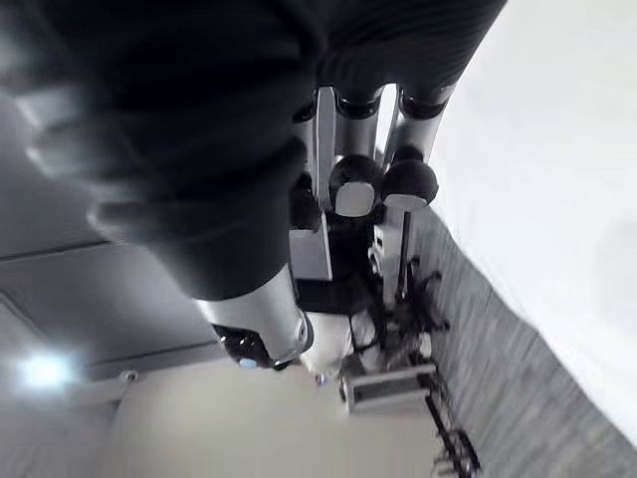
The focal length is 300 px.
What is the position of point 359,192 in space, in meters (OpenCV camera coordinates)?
(0.019, -0.023, 0.117)

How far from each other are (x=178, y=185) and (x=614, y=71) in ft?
0.655

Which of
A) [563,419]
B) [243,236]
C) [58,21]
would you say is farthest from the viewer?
[563,419]

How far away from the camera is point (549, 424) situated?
42.88 inches

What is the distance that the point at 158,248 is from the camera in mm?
55

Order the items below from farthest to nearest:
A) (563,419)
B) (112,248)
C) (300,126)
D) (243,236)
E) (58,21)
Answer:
(112,248) > (563,419) > (300,126) > (243,236) > (58,21)

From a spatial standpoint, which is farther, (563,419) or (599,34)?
(563,419)

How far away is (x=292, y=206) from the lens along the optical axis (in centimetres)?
12.0

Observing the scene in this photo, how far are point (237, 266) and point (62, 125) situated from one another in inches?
1.33

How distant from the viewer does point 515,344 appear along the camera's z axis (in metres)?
1.208

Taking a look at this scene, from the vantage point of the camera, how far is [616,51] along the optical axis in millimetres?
133

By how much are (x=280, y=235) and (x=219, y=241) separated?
0.013 meters

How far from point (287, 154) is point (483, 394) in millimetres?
1874

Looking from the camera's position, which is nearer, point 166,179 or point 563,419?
point 166,179

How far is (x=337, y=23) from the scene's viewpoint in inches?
2.38

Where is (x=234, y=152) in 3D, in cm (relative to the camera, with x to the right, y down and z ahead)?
(-1.2, -1.6, 4.9)

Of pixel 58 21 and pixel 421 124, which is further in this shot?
pixel 421 124

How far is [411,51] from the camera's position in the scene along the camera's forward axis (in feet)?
0.236

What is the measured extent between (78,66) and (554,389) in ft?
4.676

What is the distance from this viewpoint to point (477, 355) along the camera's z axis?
4.983ft

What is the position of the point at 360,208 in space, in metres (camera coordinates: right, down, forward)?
(0.021, -0.017, 0.122)

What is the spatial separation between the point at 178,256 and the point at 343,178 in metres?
0.078

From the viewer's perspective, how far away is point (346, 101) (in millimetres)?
106
